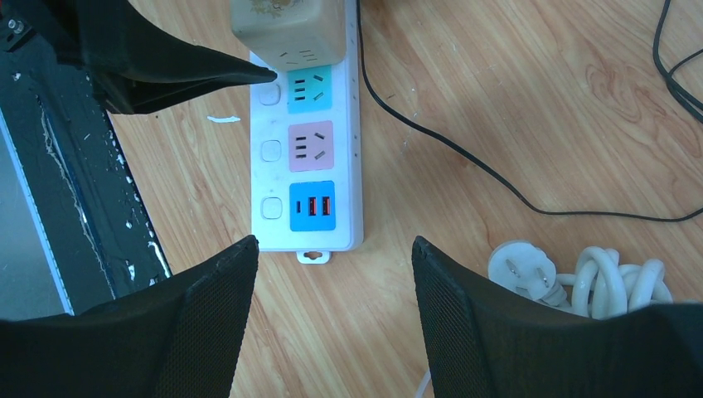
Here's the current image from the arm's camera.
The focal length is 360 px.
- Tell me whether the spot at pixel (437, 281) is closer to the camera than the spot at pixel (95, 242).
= yes
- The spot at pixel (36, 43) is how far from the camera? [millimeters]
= 378
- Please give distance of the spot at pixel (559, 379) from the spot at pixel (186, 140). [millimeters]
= 330
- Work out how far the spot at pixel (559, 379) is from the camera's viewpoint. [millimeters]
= 50
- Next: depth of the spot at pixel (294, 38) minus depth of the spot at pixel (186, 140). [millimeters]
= -112
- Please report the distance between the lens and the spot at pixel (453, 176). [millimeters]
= 251
